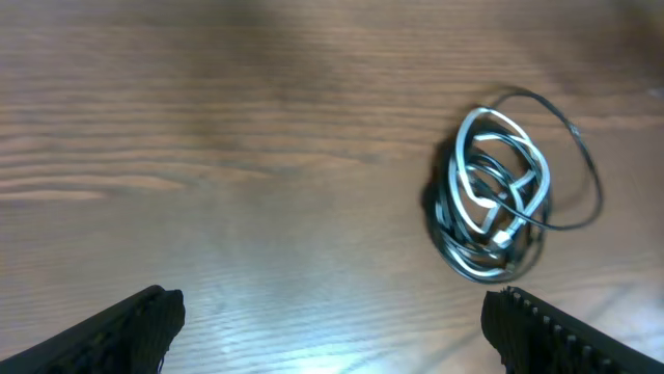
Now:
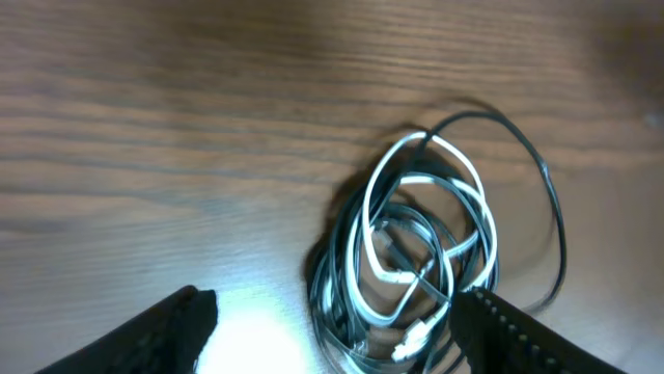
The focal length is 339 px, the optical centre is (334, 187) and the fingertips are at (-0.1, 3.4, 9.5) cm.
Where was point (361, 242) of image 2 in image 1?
[459, 179]
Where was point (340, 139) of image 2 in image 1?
[435, 116]
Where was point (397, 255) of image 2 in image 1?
[482, 188]
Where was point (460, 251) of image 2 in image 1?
[522, 184]
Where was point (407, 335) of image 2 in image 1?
[493, 239]
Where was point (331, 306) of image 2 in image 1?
[446, 220]
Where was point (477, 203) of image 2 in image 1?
[529, 149]
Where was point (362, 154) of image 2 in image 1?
[448, 124]
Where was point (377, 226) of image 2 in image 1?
[465, 170]
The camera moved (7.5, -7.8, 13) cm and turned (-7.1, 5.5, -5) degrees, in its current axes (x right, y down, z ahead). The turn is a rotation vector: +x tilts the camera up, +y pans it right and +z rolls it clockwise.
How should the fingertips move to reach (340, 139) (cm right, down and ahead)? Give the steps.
Match in image 1: (435, 116)
Lens distortion: small
With the camera's turn undone = (435, 116) rotated by (7.1, -5.5, 5) degrees = (411, 81)
Disparity in x = 411 − 340 = 71 px
Pixels from centre = 411 − 334 = 77 px
Depth = (focal length × move right − pixels from centre × move ahead) ÷ disparity = (339 × 7.5 − 77 × 13) ÷ 71 = (2542.5 − 1001) ÷ 71 = 1541.5 ÷ 71 = 21.7 cm
Right of the camera = (x − centre x) × depth ÷ focal length = (340 − 334) × 21.7 ÷ 339 = 0.4 cm
Down from the camera = (y − centre y) × depth ÷ focal length = (139 − 187) × 21.7 ÷ 339 = -3.1 cm
From the fingertips = (right, down, depth) − fingertips = (0.4, -3.1, 21.7) − (-0.1, 3.4, 9.5) = (0.5, -6.5, 12.2) cm
Would closing now pinch that exact spot? no
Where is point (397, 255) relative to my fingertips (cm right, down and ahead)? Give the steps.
Match in image 1: (482, 188)
Lens distortion: small
With the camera's turn undone = (482, 188) rotated by (7.1, -5.5, 5) degrees = (447, 158)
Disparity in y = 158 − 255 = -97 px
Pixels from centre = 158 − 187 = -29 px
Depth = (focal length × move down − pixels from centre × move ahead) ÷ disparity = (339 × (-7.8) − (-29) × 13) ÷ (-97) = (-2644.2 − (-377)) ÷ (-97) = -2267.2 ÷ (-97) = 23.4 cm
Right of the camera = (x − centre x) × depth ÷ focal length = (397 − 334) × 23.4 ÷ 339 = 4.3 cm
Down from the camera = (y − centre y) × depth ÷ focal length = (255 − 187) × 23.4 ÷ 339 = 4.7 cm
From the fingertips = (right, down, depth) − fingertips = (4.3, 4.7, 23.4) − (-0.1, 3.4, 9.5) = (4.4, 1.3, 13.9) cm
Would closing now pinch that exact spot? no
